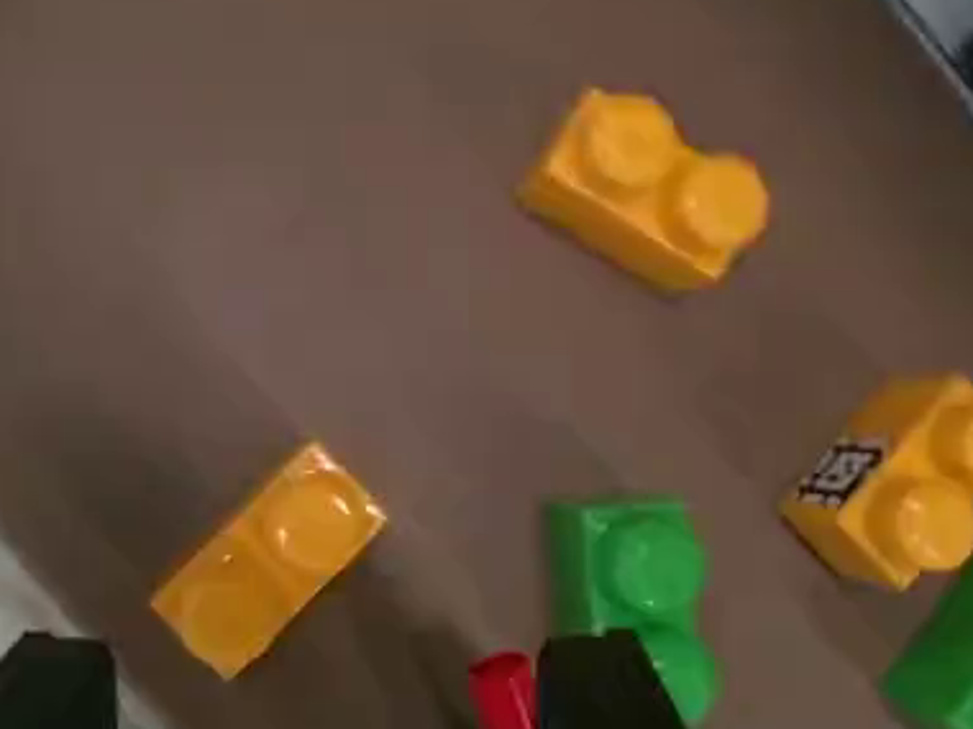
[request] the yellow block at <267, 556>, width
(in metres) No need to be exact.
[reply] Around 0.03 m, I'd say.
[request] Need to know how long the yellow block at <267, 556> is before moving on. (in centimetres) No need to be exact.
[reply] Roughly 6 cm at its longest.
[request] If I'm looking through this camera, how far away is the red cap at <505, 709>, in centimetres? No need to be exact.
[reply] Around 26 cm.
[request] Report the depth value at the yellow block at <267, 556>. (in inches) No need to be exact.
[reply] I'd say 10 in.
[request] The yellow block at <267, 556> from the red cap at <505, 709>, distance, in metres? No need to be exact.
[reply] I get 0.07 m.
